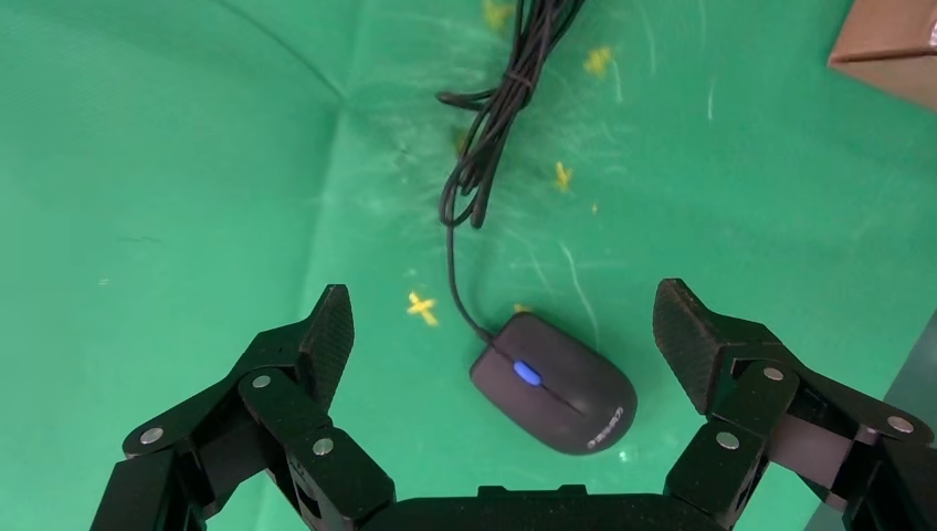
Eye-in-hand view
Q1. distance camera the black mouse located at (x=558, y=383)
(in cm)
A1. Around 27.0 cm.

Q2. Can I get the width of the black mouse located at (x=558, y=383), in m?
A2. Roughly 0.061 m.

